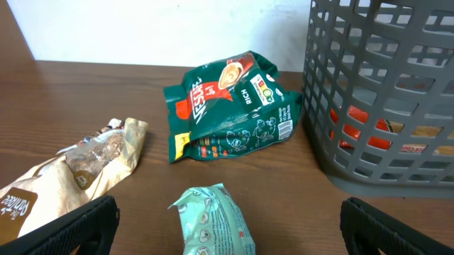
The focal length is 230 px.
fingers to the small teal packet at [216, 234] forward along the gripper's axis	7 cm
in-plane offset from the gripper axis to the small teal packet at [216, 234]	left: 1 cm, then down: 10 cm
